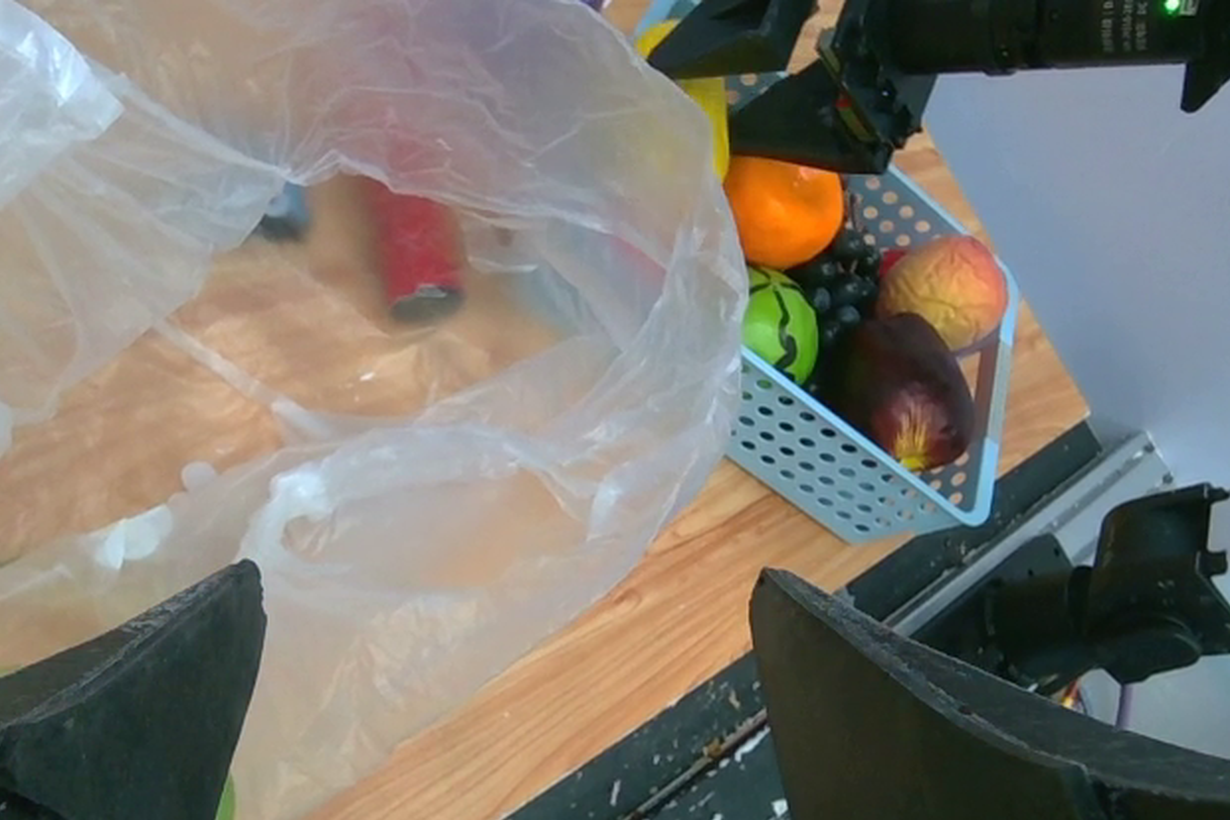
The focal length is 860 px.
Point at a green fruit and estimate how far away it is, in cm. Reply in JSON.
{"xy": [781, 327], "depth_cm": 43.5}
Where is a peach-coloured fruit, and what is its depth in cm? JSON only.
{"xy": [945, 282], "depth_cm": 46.0}
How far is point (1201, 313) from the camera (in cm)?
66.8
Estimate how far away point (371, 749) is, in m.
0.238
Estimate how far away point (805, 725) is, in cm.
12.2
